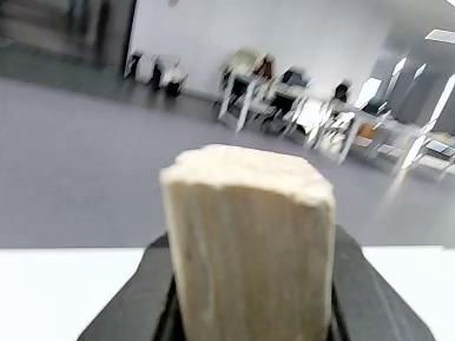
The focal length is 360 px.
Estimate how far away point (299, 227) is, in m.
0.06
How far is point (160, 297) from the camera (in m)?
0.06
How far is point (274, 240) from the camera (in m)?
0.06
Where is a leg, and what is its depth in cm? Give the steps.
Location: (248, 312)
Edges: (182, 316), (330, 316)
Apparent size = 330 - 182 = 148 px
Actual size: about 2.6 cm
Distance = focal length * actual size / apparent size = 360 * 2.6 / 148 = 6.3 cm
